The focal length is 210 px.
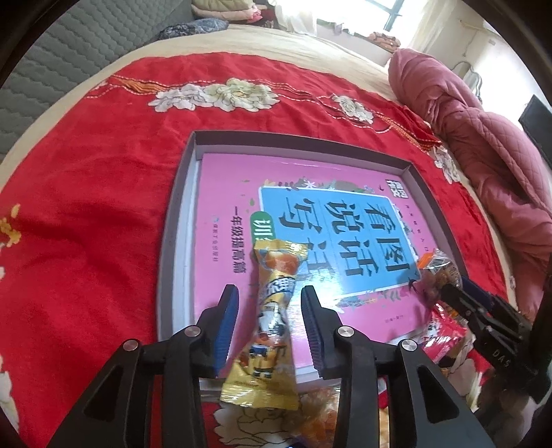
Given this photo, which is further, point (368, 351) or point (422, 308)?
point (422, 308)

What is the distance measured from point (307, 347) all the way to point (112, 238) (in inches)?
6.82

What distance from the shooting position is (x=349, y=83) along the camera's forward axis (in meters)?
0.424

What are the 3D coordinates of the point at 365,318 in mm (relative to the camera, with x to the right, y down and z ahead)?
(77, 68, 154)

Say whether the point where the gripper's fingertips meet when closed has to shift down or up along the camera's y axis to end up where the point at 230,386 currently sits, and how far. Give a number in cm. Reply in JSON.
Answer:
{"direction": "down", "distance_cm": 4.0}

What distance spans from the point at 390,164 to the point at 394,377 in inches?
11.18

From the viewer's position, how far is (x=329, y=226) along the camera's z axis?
19.4cm

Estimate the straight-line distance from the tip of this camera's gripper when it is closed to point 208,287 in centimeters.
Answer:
4.6

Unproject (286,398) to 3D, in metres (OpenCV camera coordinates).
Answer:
(0.008, 0.081, 0.084)

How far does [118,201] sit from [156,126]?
132 millimetres

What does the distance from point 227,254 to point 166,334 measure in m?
0.077

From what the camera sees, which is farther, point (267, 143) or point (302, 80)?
point (302, 80)

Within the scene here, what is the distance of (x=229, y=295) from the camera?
4.07 inches

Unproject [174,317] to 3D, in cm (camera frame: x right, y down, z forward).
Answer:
(-6.1, 5.1, 11.7)

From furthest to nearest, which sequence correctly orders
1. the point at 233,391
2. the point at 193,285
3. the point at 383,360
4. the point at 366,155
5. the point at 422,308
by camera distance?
the point at 366,155, the point at 422,308, the point at 193,285, the point at 233,391, the point at 383,360

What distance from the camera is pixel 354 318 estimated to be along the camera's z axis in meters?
0.153

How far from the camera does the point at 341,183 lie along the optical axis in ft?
0.761

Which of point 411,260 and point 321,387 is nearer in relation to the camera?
point 321,387

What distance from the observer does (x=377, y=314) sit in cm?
15.8

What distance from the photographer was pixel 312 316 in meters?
0.089

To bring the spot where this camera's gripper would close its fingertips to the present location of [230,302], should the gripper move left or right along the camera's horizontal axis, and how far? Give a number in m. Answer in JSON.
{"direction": "left", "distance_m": 0.020}

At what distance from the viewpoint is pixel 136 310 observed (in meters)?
0.123

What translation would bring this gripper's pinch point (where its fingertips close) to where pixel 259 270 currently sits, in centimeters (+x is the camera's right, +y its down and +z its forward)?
(-0.8, -1.1, 1.5)

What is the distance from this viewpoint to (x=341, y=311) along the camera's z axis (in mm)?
155

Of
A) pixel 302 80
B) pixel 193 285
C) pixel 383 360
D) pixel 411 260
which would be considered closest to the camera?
pixel 383 360

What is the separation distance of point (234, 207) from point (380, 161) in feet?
0.691

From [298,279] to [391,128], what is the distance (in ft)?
1.263
